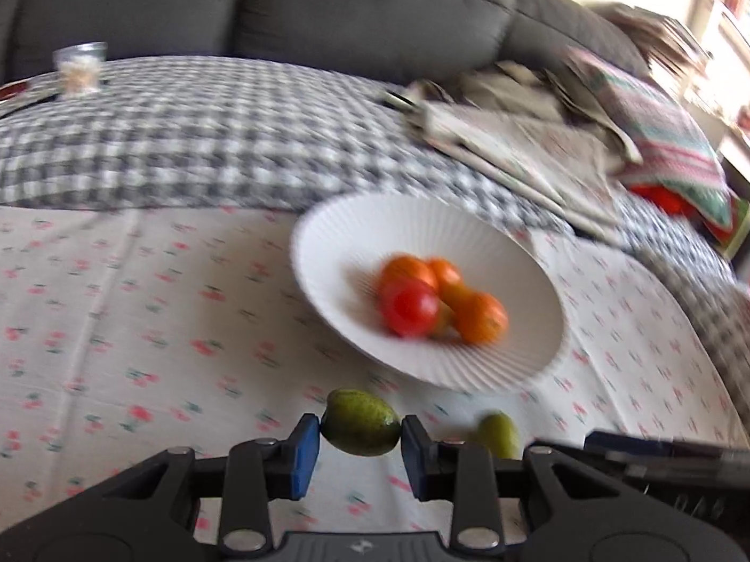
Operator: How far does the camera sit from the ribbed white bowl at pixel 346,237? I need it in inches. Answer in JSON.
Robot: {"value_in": 12.2}
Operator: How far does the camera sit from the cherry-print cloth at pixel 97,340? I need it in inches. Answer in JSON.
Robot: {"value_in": 8.8}
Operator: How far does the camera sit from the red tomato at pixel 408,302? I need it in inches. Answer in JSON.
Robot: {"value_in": 9.6}
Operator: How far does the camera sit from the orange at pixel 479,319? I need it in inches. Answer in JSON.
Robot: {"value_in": 10.1}
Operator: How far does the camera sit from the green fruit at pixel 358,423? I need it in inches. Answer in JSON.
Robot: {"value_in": 5.6}
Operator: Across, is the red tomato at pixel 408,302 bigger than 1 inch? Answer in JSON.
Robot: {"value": true}
